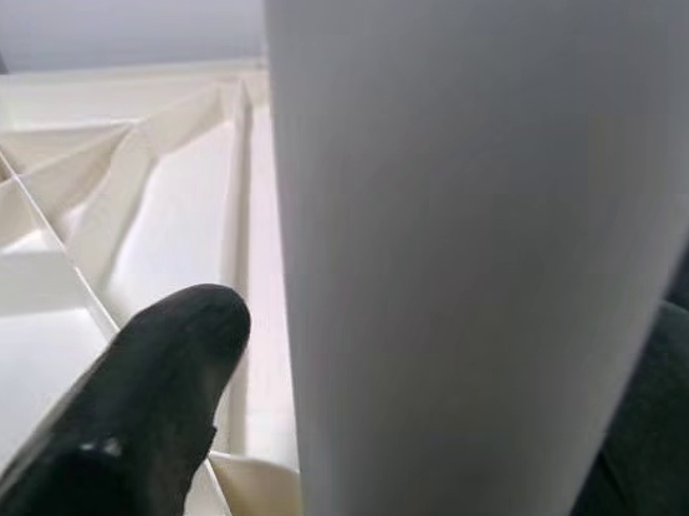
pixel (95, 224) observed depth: 27 cm
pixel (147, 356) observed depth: 7 cm
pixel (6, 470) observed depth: 6 cm
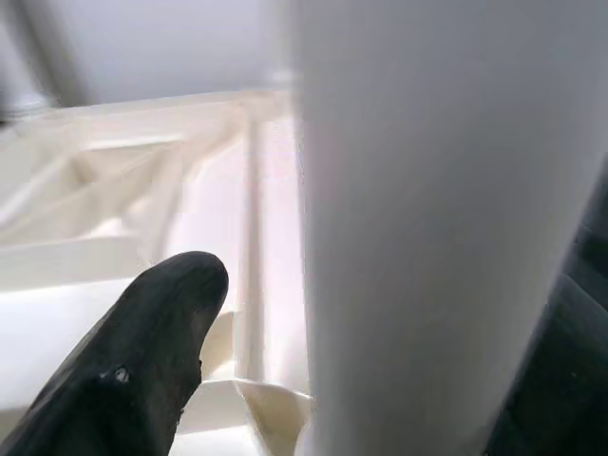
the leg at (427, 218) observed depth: 6 cm
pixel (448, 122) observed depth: 7 cm
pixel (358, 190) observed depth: 7 cm
